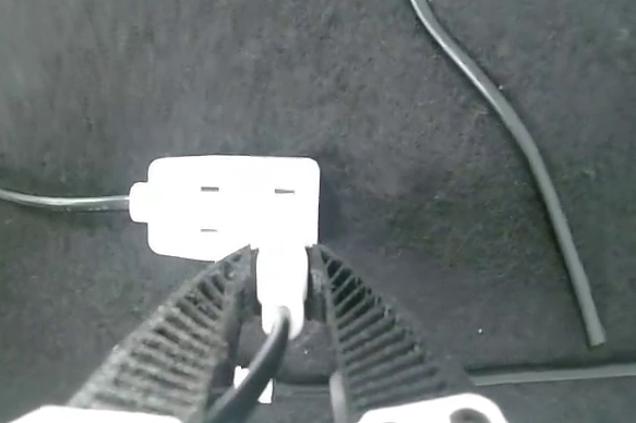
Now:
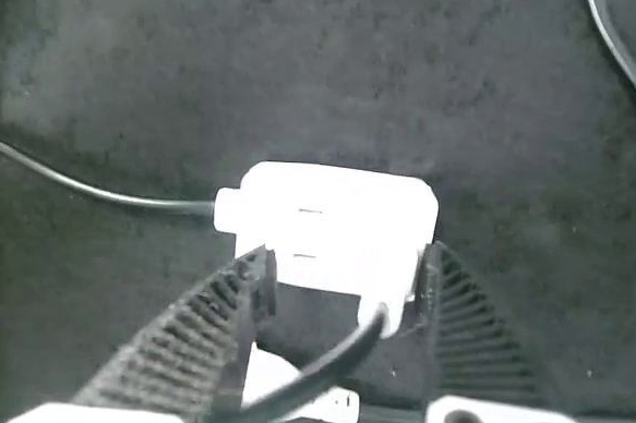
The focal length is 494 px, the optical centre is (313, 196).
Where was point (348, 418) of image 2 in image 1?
[269, 399]
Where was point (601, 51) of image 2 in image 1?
[430, 43]
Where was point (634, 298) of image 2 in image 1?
[502, 253]
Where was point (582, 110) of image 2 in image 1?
[423, 94]
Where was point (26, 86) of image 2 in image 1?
out of view
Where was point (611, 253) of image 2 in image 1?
[473, 215]
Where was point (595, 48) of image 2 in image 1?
[424, 41]
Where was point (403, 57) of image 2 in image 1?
[268, 67]
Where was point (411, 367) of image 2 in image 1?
[319, 344]
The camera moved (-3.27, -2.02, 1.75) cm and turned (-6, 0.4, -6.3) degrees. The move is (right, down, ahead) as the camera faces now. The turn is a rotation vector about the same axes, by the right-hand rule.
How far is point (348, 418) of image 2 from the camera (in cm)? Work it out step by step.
Same point in image 1: (269, 399)
Lens distortion: small
With the camera's turn undone = (269, 399) rotated by (6, -0.4, 6.3) degrees = (249, 335)
Parallax in x = 249 − 348 = -99 px
Pixels from centre = 249 − 313 = -64 px
Depth = (focal length × move right − pixels from centre × move ahead) ÷ parallax = (494 × (-3.27) − (-64) × 1.75) ÷ (-99) = (-1615.38 − (-112)) ÷ (-99) = -1503.38 ÷ (-99) = 15.2 cm
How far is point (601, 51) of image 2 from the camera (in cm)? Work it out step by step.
Same point in image 1: (430, 43)
Lens distortion: small
With the camera's turn undone = (430, 43) rotated by (6, -0.4, 6.3) degrees = (450, -1)
Parallax in x = 450 − 601 = -151 px
Pixels from centre = 450 − 313 = 137 px
Depth = (focal length × move right − pixels from centre × move ahead) ÷ parallax = (494 × (-3.27) − 137 × 1.75) ÷ (-151) = (-1615.38 − 239.75) ÷ (-151) = -1855.13 ÷ (-151) = 12.3 cm
